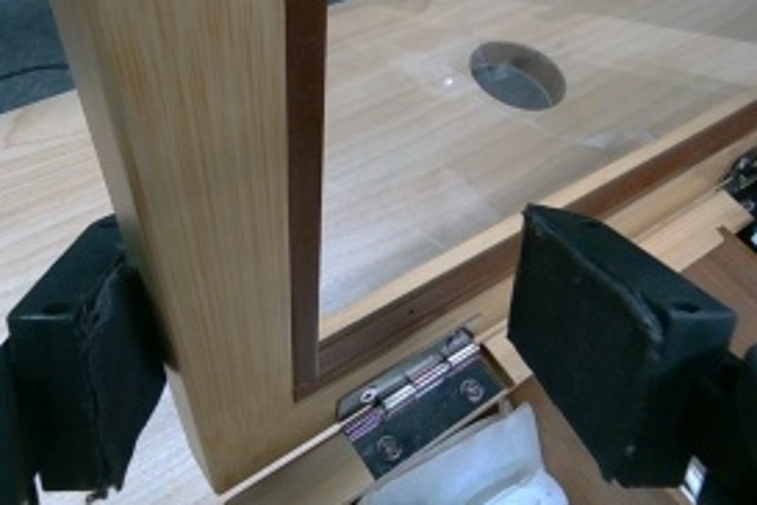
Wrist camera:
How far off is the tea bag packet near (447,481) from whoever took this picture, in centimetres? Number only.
14.2
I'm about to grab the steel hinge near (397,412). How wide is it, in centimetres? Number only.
1.7
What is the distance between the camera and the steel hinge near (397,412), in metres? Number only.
0.126
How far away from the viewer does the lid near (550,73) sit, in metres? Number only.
0.309
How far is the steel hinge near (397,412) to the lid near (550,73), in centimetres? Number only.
24.8
